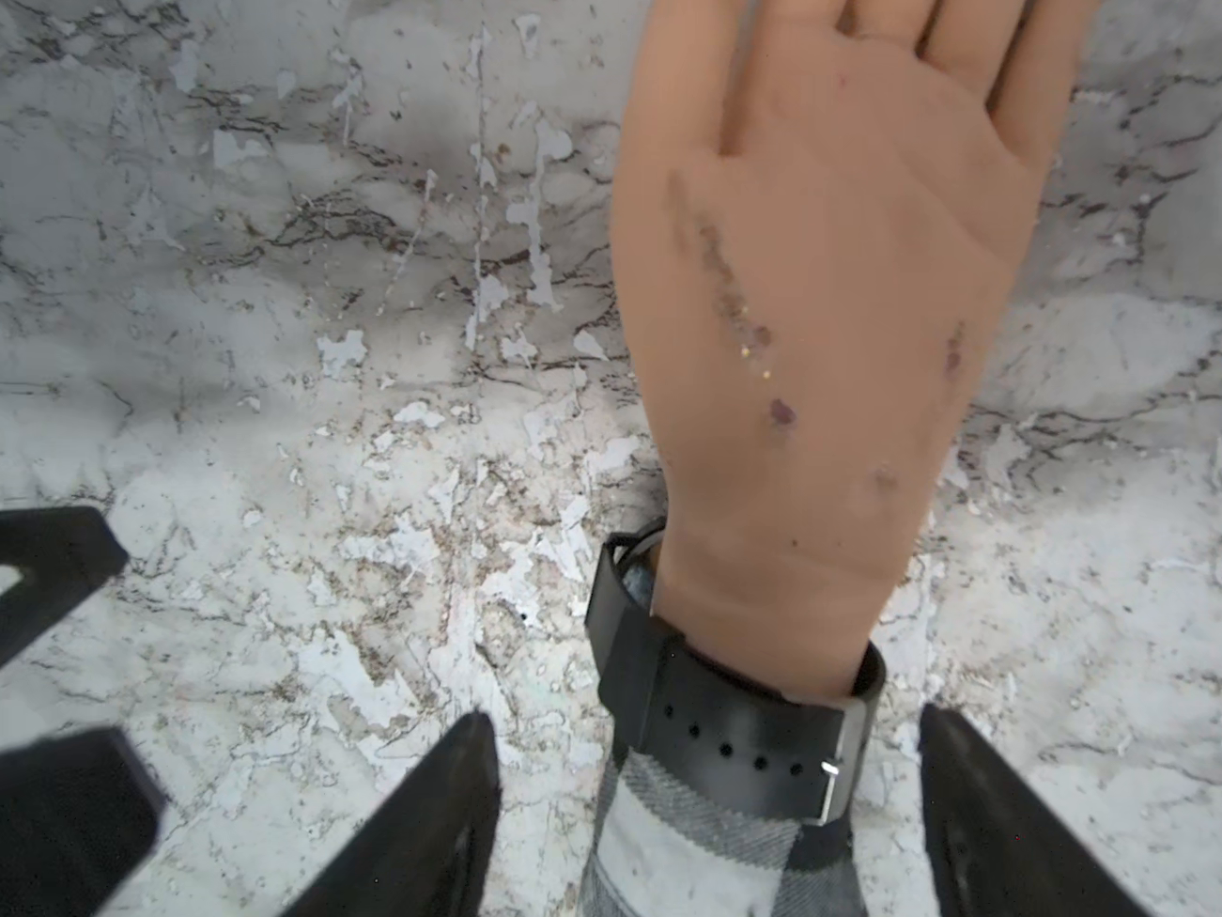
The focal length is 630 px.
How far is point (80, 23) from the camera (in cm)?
17.8
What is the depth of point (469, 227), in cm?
16.7
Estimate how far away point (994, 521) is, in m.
0.154
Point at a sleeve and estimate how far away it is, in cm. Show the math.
Location: (703, 881)
Opposite edges: (590, 851), (852, 851)
Span in pixels = 852 - 590 = 262 px
Physical span ≈ 5.2 cm
Depth = focal length · physical span / span in pixels = 630 · 5.2 / 262 = 12.5 cm
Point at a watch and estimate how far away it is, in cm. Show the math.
Location: (765, 748)
Opposite edges: (589, 602), (860, 763)
Span in pixels = √((860 - 589)² + (763 - 602)²) = 315 px
Physical span ≈ 6.1 cm
Depth = focal length · physical span / span in pixels = 630 · 6.1 / 315 = 12.2 cm
